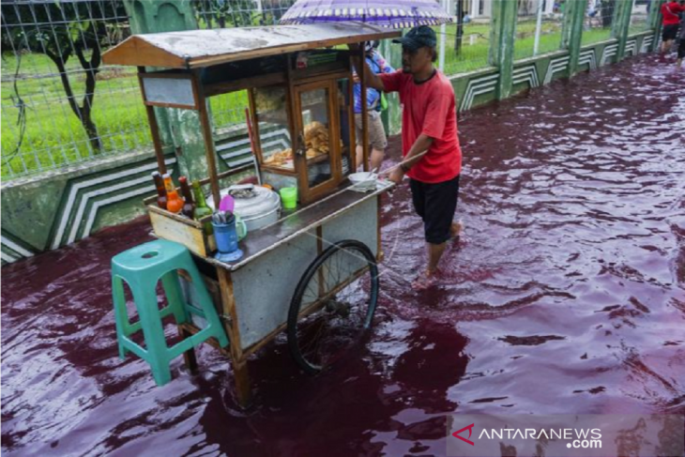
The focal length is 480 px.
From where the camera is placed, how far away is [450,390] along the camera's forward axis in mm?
2832

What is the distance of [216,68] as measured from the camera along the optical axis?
89.0 inches

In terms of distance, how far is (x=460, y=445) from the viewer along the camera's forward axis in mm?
2465

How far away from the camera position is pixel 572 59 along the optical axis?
12.2 meters

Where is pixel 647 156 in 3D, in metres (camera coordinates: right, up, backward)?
(4.14, 0.98, -6.45)

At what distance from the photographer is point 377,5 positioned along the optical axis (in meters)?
2.96

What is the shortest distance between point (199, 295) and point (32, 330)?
2038 mm

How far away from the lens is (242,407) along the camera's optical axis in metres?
2.71

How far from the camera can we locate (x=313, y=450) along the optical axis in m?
2.48

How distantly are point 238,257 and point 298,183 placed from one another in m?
0.74

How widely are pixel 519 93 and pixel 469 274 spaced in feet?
26.6

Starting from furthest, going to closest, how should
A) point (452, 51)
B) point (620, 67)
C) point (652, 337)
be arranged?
point (620, 67) → point (452, 51) → point (652, 337)

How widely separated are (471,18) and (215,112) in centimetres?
716

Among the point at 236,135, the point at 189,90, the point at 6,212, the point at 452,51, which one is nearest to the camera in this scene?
the point at 189,90

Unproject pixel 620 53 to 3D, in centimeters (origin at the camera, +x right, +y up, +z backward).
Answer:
(853, 538, -1458)

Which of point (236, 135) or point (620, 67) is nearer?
point (236, 135)

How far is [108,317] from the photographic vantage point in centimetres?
368

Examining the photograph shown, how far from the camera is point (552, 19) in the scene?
11.6m

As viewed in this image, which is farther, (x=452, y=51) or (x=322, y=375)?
(x=452, y=51)

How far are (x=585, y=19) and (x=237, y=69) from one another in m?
13.4

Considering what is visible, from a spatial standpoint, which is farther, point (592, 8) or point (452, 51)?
point (592, 8)

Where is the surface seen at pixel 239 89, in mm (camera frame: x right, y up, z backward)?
(-507, 685, -2344)

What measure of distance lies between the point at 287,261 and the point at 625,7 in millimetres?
15808
